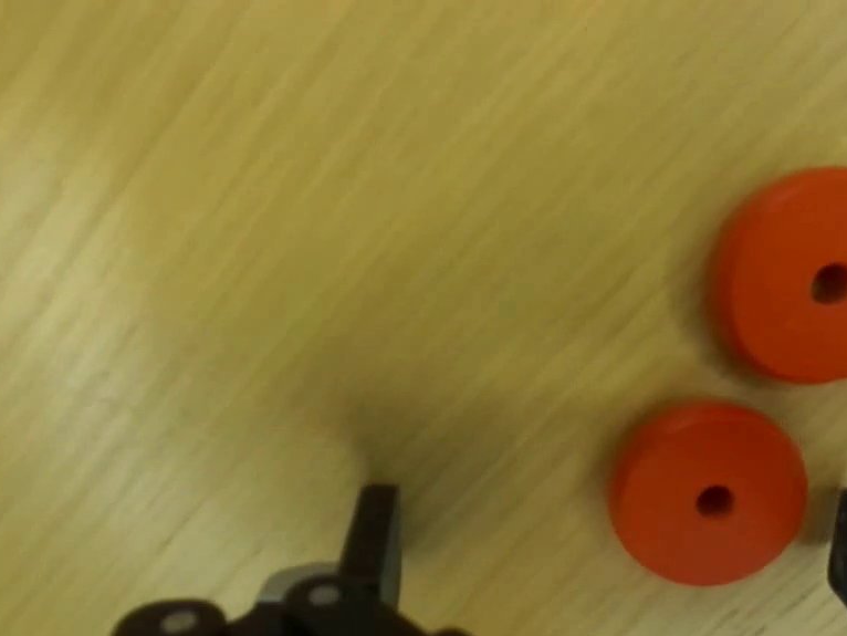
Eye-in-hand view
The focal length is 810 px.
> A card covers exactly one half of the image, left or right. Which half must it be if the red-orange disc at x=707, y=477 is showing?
left
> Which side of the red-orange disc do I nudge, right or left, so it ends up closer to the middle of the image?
right
